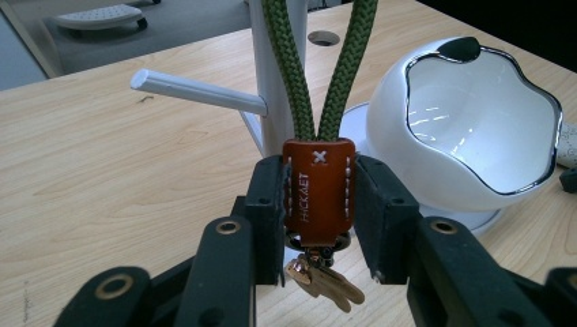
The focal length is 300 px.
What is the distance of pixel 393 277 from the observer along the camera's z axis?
0.263 ft

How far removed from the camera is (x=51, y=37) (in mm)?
1481

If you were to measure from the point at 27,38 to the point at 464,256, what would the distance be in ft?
4.84

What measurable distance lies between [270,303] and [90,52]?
169.3 centimetres

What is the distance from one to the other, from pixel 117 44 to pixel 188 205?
1.60m

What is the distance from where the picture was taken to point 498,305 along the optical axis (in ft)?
0.16

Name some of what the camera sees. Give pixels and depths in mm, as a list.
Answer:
- keychain [317,190]: 91 mm
- peg [198,93]: 103 mm

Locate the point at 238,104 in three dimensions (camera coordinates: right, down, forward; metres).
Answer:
(-0.020, -0.023, 0.116)

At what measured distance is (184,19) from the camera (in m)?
1.67

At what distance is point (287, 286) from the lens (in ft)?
0.69

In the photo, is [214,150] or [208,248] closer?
[208,248]

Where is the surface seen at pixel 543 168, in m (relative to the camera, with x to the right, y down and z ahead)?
(0.174, 0.003, 0.200)

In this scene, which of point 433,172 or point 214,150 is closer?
point 433,172

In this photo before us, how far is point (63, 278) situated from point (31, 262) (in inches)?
1.18

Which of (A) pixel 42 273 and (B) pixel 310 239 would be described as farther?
(A) pixel 42 273

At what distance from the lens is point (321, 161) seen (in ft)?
0.30

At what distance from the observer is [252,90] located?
14.06 inches

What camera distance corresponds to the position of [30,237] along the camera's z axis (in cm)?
22.5
